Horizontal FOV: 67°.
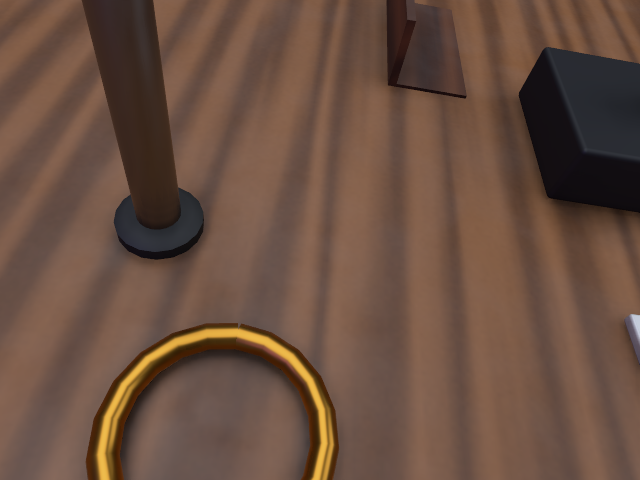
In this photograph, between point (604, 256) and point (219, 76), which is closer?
point (604, 256)

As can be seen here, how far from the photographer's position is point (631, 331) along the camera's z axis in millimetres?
297

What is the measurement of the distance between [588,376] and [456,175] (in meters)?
0.16

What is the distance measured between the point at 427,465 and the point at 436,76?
329 millimetres

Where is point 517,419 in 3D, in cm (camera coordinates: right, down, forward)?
(10.5, 9.5, 25.7)

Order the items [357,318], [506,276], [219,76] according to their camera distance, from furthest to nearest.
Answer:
[219,76], [506,276], [357,318]

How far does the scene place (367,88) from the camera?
0.41 metres

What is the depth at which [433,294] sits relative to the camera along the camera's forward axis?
297 millimetres

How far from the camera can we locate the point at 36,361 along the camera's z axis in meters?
0.24

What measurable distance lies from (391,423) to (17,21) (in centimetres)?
42.5

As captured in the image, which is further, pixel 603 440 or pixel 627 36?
pixel 627 36

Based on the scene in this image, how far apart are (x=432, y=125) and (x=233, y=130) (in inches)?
6.35

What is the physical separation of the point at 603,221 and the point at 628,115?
80mm

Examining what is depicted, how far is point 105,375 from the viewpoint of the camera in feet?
0.79

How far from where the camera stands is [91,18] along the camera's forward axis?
18.2 centimetres

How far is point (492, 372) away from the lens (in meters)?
0.27

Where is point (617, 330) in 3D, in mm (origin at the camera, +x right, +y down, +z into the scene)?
(185, 56, 300)

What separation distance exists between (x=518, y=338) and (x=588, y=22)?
0.44 metres

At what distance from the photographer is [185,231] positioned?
0.28 m

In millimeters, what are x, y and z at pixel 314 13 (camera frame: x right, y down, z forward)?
(-5, -223, 475)

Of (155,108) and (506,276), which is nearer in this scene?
(155,108)

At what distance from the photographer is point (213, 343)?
0.808 feet

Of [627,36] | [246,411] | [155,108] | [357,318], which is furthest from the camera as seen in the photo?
[627,36]
